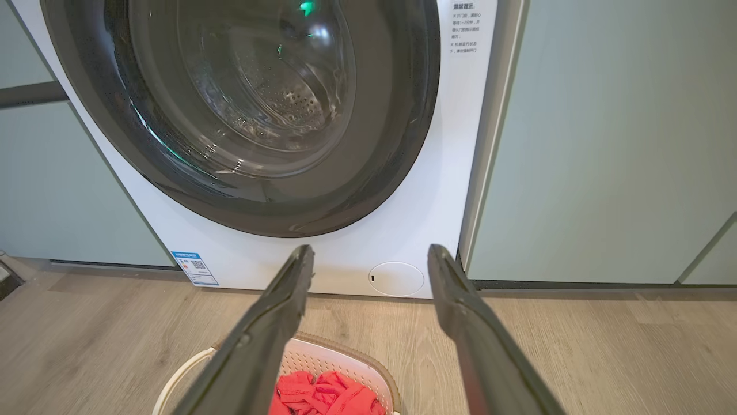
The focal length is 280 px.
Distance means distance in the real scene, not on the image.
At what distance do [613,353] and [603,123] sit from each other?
44.4cm

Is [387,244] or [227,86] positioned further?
[387,244]

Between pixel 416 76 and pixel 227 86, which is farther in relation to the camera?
pixel 227 86

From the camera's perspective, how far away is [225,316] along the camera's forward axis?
647 mm

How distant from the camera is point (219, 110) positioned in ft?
1.366

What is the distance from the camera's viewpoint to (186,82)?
0.393 meters

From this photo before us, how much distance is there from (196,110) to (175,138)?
0.058m

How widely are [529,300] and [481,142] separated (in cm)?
42.3

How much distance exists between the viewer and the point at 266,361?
0.233ft

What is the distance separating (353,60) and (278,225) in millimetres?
278

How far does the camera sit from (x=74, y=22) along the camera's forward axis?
312 mm

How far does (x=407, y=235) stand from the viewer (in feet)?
1.623

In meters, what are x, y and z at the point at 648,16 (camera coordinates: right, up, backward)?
(0.309, 0.207, -0.287)

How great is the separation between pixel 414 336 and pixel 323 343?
0.747 feet

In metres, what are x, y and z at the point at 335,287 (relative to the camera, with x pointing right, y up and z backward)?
(-0.065, -0.178, -0.618)

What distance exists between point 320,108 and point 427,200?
209 mm

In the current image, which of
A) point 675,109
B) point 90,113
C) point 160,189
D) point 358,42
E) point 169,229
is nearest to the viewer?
point 358,42

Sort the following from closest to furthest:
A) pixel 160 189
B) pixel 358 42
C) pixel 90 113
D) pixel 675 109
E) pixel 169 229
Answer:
pixel 358 42 < pixel 675 109 < pixel 90 113 < pixel 160 189 < pixel 169 229

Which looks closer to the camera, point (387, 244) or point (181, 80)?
point (181, 80)

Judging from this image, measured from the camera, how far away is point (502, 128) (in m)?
0.378

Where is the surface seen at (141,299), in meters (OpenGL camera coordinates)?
(-0.567, -0.238, -0.706)

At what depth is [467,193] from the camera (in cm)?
43.8

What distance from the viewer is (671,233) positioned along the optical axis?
0.460 metres
